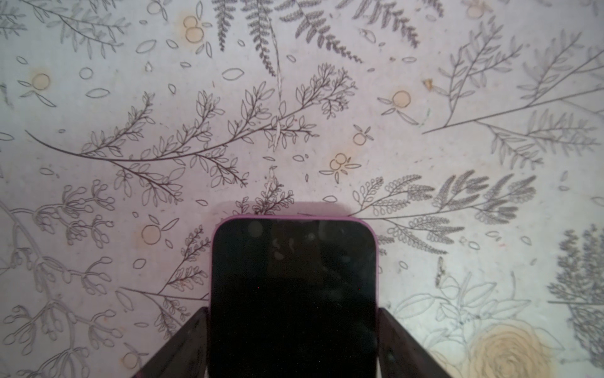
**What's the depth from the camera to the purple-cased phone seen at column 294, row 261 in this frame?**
Roughly 8.9 centimeters.

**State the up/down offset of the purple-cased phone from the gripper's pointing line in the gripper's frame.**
That's 2.5 centimeters up, gripper frame.

